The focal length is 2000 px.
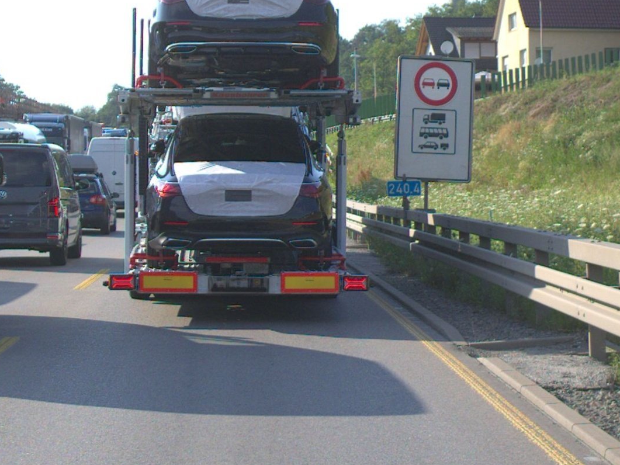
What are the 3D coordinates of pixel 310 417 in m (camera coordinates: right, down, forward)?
(0.00, 1.12, 12.28)

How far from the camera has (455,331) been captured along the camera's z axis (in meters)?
18.6

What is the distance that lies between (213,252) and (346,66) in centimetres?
284

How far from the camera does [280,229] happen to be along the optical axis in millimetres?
19058

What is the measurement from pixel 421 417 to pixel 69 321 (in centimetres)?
833

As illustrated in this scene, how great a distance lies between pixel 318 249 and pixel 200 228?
1140 millimetres

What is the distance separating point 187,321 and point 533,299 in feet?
11.4

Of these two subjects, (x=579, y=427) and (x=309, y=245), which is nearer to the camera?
(x=579, y=427)

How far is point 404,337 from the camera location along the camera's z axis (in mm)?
18085

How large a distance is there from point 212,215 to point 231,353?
267 centimetres

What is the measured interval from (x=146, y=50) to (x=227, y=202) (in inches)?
184

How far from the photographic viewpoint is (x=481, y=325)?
63.4 ft

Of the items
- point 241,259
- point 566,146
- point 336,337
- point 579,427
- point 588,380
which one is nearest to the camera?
point 579,427

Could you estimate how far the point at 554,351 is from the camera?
677 inches

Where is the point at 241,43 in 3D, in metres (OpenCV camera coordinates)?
(-0.65, -1.75, 18.65)

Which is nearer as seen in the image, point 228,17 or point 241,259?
point 228,17

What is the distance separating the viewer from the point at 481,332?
61.2 feet

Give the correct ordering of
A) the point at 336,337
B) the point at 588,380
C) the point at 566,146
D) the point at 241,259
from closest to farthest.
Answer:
the point at 588,380 → the point at 336,337 → the point at 241,259 → the point at 566,146

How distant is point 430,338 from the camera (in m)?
18.1

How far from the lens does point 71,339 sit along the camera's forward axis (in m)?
17.8

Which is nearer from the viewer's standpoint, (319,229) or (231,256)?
(319,229)

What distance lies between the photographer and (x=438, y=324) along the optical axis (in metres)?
19.6

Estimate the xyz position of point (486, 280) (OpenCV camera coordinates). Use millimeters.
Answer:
(2093, 561, 23841)
